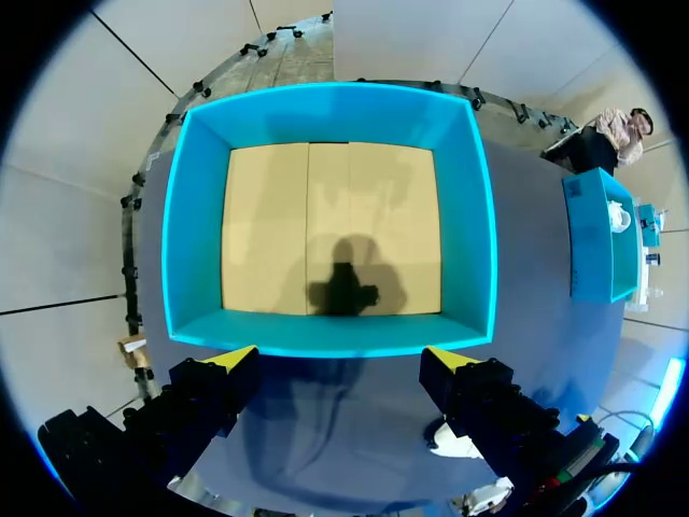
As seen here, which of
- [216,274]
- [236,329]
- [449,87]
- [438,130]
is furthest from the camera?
[449,87]

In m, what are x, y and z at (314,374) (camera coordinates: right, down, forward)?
(-0.046, 0.182, 0.344)

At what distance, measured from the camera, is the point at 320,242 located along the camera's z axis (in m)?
0.339

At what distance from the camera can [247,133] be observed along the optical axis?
0.955 ft

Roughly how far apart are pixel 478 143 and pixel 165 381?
70.6 centimetres

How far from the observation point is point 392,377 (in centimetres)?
34.5

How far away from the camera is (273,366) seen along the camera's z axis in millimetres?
344

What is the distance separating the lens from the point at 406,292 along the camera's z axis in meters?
0.339

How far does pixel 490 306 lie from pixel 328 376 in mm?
268

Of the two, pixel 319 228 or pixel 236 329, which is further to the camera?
pixel 319 228

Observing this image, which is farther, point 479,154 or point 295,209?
point 295,209

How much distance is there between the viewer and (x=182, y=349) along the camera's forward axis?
343mm

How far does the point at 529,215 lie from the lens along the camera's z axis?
13.64 inches

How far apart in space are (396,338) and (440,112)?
291 mm

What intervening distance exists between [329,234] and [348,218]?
3.7 centimetres

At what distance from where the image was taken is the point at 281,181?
337 mm

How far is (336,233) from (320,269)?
0.060 metres

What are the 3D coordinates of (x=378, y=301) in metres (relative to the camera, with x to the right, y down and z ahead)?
(0.054, 0.056, 0.339)

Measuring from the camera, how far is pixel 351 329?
271 mm

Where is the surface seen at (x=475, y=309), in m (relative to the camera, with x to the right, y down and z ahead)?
(0.158, 0.054, 0.235)

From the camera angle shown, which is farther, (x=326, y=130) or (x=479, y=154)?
(x=326, y=130)

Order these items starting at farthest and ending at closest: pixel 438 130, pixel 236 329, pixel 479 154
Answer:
1. pixel 438 130
2. pixel 236 329
3. pixel 479 154

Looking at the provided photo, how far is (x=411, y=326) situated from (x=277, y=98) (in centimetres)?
33.8
